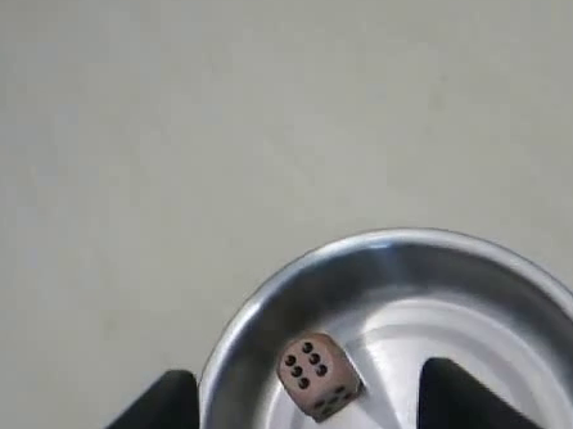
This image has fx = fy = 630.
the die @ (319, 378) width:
3 centimetres
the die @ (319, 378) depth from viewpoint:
28 centimetres
